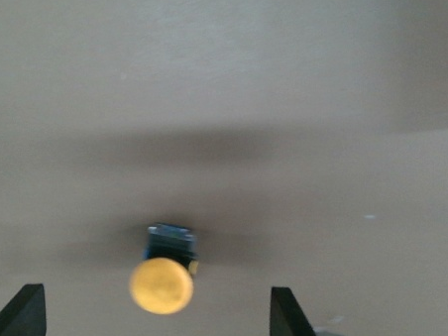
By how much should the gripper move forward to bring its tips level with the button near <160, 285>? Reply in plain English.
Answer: Ignoring sideways offset, the button near <160, 285> is ahead of the fingertips along the gripper's axis by 3.2 inches.
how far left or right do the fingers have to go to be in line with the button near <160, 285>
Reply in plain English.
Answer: The lateral move that lines the hand up with the button near <160, 285> is 0.2 inches to the left.
